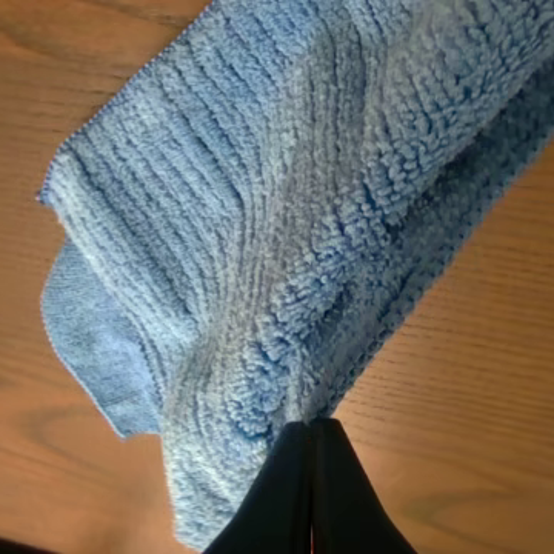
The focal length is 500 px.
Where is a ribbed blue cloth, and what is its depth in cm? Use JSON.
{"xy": [271, 191], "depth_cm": 16.0}
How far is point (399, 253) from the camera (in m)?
0.13
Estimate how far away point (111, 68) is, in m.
0.17
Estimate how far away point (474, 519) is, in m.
0.26
